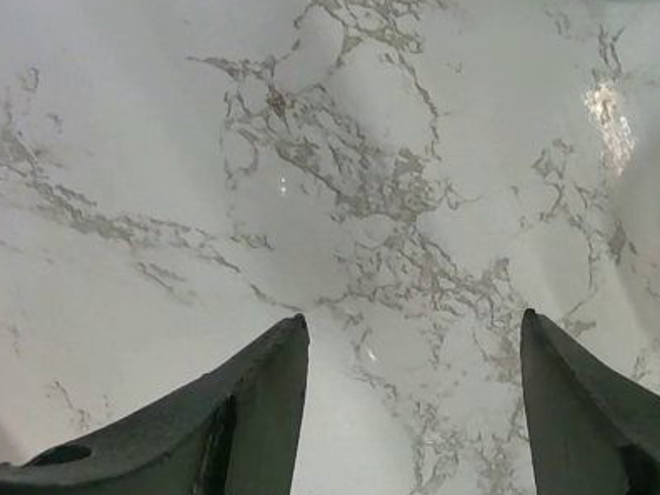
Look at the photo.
the spot at (567, 292) further than 40 centimetres from cam
Return a boolean. Answer: False
What is the true 3D distance from the spot at (520, 14) to the spot at (567, 292)? Answer: About 8.2 centimetres, straight-line.
In this picture, how far from the camera is the spot at (57, 192)? Answer: Roughly 19.5 centimetres.
Quick one: depth of the spot at (214, 49)? Answer: That's 17.9 centimetres.
Find the depth of the spot at (647, 155). Answer: About 17.7 centimetres.
Work out how far the spot at (520, 14) is from the camera's viewpoint. Answer: It's roughly 16.9 centimetres from the lens.
Give me the depth of the spot at (382, 290). Answer: Looks like 19.5 centimetres.
